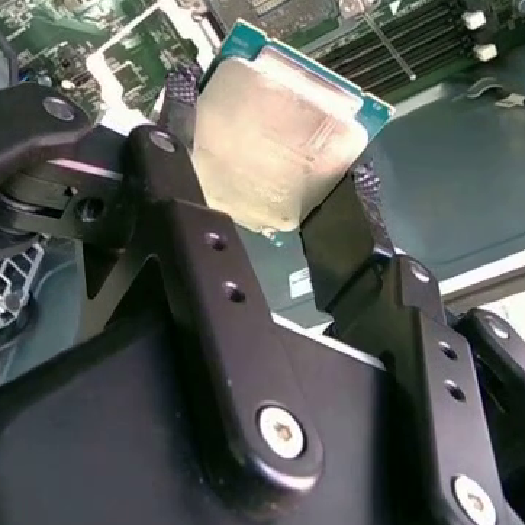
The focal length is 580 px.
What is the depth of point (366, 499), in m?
0.068
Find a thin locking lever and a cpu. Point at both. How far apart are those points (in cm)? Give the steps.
Thin locking lever: pixel (389, 45), depth ≈ 31.0 cm
Cpu: pixel (280, 132), depth ≈ 14.1 cm
Difference across the image ≈ 10.1 cm
Depth difference = 31.0 - 14.1 = 16.9 cm
Distance = √(difference across the image² + depth difference²) = √(10.1² + 16.9²) = 19.7 cm
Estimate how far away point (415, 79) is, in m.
0.322
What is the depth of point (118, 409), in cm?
6.3
